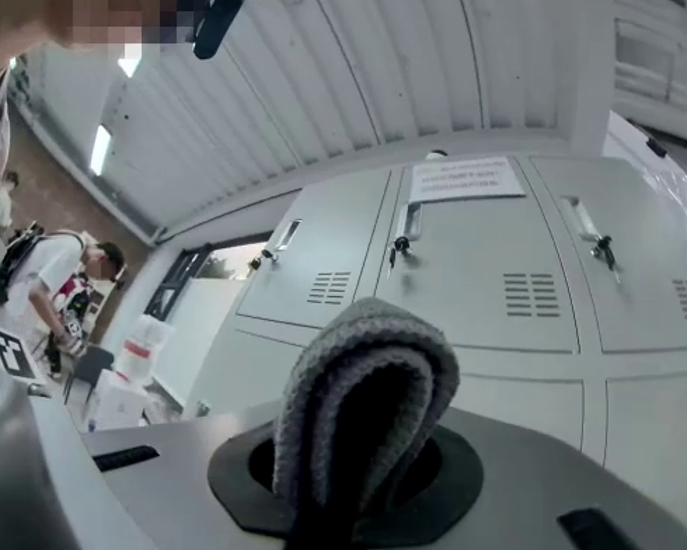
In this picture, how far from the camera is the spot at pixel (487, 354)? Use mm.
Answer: 194
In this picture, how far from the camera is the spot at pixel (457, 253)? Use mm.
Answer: 287
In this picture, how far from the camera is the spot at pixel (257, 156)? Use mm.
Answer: 1841
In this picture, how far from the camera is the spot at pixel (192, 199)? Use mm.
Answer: 2650
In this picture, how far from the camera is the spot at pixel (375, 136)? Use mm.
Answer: 1431
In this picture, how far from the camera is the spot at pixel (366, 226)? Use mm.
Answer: 407
